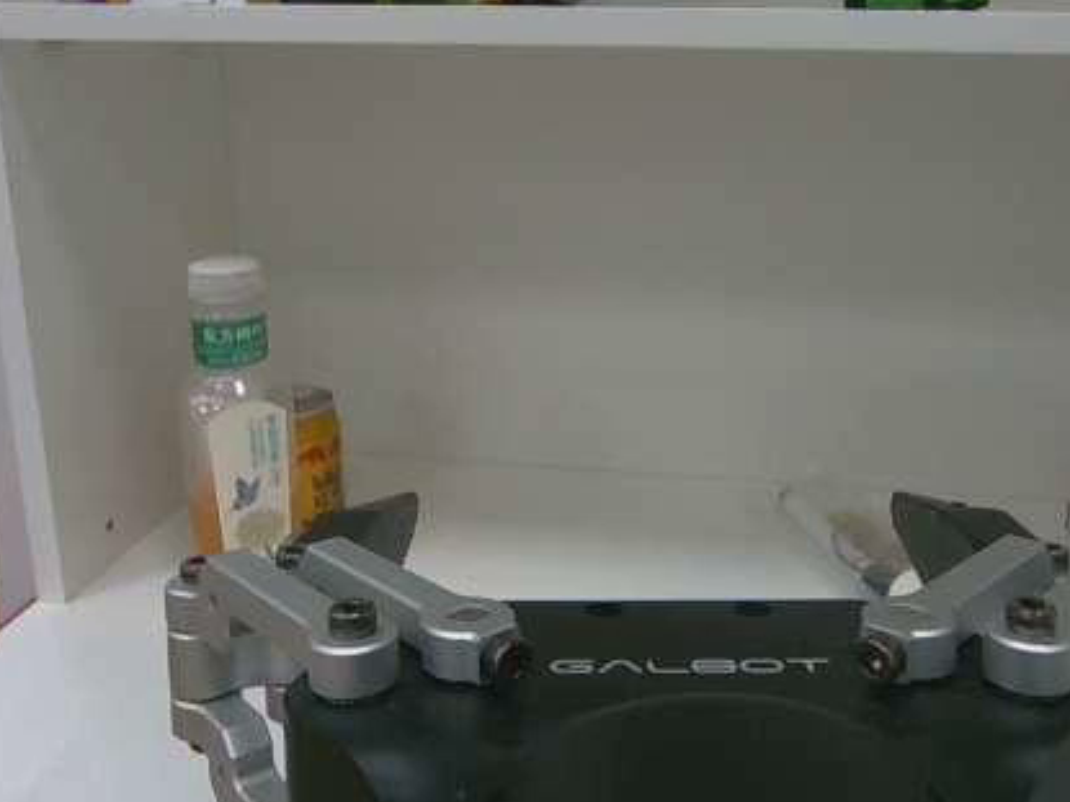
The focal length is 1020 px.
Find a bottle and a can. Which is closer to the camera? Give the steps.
Bottle: pixel (235, 465), depth ≈ 57.4 cm
Can: pixel (318, 431), depth ≈ 66.6 cm
Compare the depths: 57.4 < 66.6
Closer to the camera: bottle
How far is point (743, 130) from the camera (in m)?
0.709
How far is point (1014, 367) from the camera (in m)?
0.721
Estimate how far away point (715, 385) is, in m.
0.757
